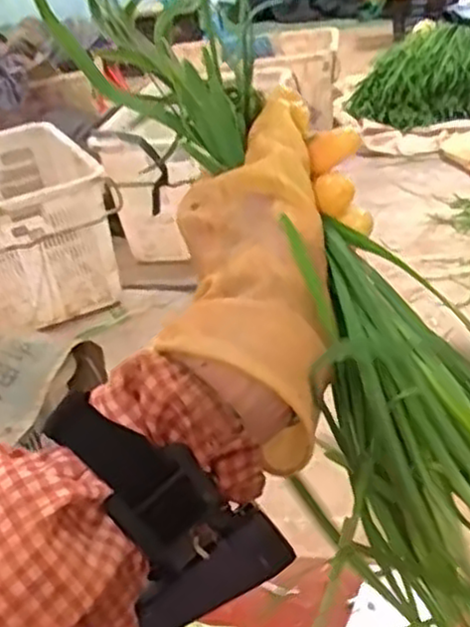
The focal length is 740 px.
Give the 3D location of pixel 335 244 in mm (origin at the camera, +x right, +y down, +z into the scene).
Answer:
(40, -26, 302)

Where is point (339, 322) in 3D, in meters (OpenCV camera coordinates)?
(0.040, 0.004, 0.289)

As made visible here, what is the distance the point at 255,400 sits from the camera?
27.6 centimetres

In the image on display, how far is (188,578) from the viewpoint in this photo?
28.5cm

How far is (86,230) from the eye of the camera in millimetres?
2054

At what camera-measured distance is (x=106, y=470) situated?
0.263 meters

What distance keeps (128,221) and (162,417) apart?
2.030 metres

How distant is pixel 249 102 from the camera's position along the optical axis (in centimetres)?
33.9

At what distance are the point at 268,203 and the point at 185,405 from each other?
92 mm

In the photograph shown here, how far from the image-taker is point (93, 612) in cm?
24.0

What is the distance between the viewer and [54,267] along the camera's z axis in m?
2.097

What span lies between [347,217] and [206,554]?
0.147 m

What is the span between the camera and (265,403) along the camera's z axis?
0.913 feet

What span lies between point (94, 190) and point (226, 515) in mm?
1793

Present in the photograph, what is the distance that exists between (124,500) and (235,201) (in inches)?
5.03

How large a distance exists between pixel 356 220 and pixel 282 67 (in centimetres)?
245.9

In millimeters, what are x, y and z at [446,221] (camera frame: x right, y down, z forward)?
(647, -271, 2327)

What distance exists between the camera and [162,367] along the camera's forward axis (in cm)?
26.0
